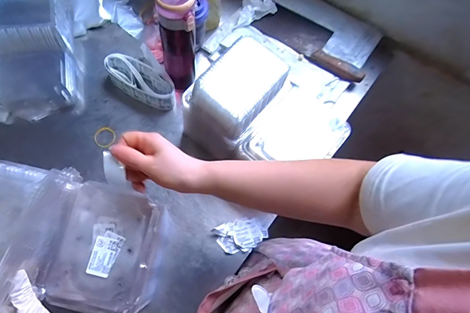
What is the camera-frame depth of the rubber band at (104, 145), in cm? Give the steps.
Edges: (97, 145), (113, 129)
Physical size parallel to the image plane ≈ 4.9 cm
Apparent size = √((113 − 97)² + (145 − 129)²) = 23 px
Focal length ≈ 300 px
Distance from the camera = focal length × physical size ÷ apparent size = 300 × 4.9 ÷ 23 = 63.9 cm
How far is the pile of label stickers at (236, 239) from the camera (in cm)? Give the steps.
Edges: (217, 243), (266, 228)
Physical size parallel to the image plane ≈ 9.8 cm
Apparent size = √((266 − 217)² + (243 − 228)²) = 51 px
Distance from the camera = focal length × physical size ÷ apparent size = 300 × 9.8 ÷ 51 = 57.6 cm
